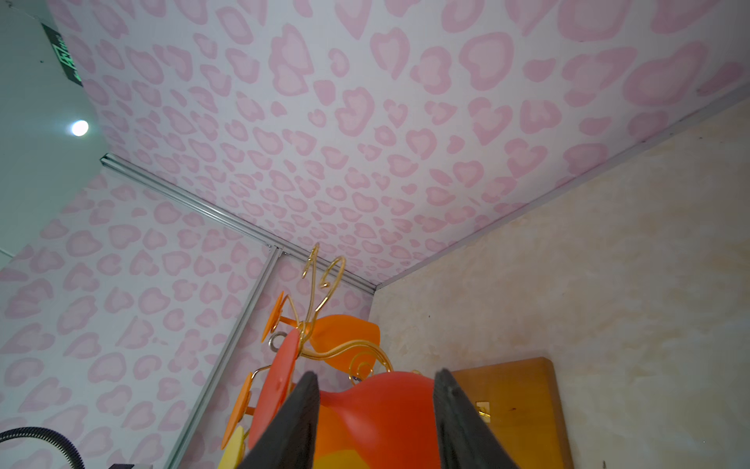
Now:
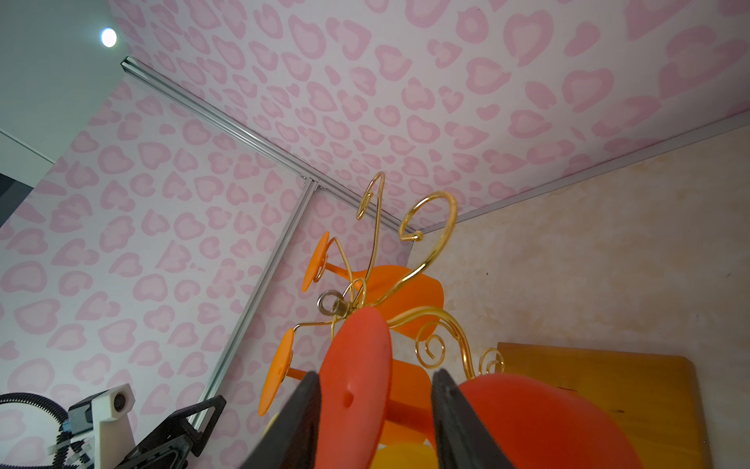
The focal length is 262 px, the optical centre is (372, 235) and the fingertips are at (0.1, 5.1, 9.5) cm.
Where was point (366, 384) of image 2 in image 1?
[286, 373]
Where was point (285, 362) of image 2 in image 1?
[239, 412]
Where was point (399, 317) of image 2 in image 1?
[334, 350]
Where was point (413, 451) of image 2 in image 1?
[342, 455]
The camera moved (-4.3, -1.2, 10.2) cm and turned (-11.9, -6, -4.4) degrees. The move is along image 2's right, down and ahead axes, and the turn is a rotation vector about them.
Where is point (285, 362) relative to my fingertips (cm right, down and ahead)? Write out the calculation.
Same point in image 1: (239, 412)
Lens distortion: small, but non-square pixels can throw off triangulation
Estimated depth ≈ 24.9 cm
Right of the camera ≈ -8.2 cm
Down from the camera ≈ 11.3 cm
Offset = (right, down, depth) − fingertips = (-8.2, 11.3, 24.9) − (0.1, 5.1, 9.5) = (-8.3, 6.2, 15.4) cm
Would closing now pinch that exact spot? no
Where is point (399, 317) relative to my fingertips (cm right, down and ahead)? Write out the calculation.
Same point in image 1: (334, 350)
Lens distortion: small
Without the rotation = (334, 350) rotated by (11.9, 6, 4.4) degrees = (357, 287)
Parallax in x = 357 − 399 = -42 px
Pixels from centre = 357 − 372 = -15 px
Depth = (focal length × move right − pixels from centre × move ahead) / parallax = (262 × (-4.3) − (-15) × 10.2) / (-42) = (-1126.6 − (-153)) / (-42) = -973.6 / (-42) = 23.2 cm
Right of the camera ≈ 2.4 cm
Down from the camera ≈ 6.8 cm
Offset = (right, down, depth) − fingertips = (2.4, 6.8, 23.2) − (0.1, 5.1, 9.5) = (2.3, 1.7, 13.7) cm
Would closing now pinch that exact spot? no
